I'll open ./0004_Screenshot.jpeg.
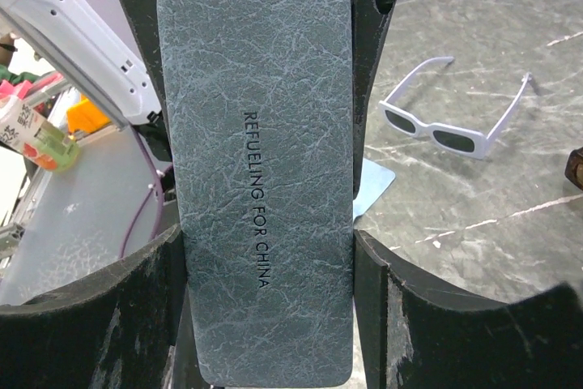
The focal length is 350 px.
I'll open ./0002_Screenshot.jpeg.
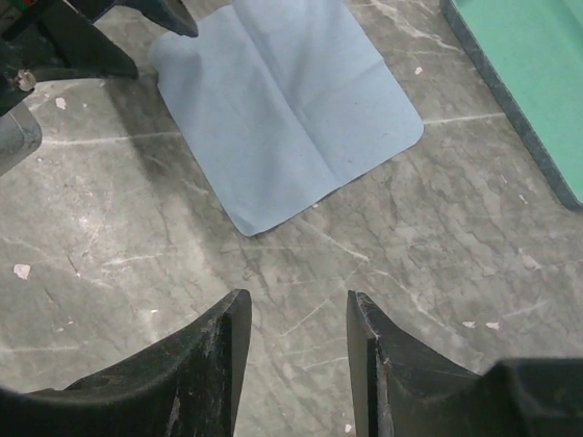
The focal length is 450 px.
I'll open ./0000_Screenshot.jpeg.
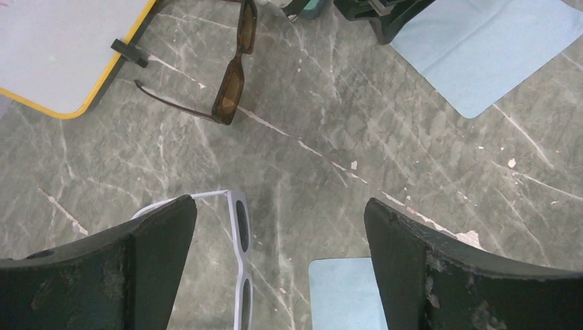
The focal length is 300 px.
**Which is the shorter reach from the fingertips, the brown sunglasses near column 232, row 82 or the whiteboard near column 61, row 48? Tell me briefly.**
The closer one is the brown sunglasses.

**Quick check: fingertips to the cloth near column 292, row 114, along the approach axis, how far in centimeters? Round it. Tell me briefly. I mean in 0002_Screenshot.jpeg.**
16cm ahead.

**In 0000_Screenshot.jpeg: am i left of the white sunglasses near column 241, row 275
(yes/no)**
No.

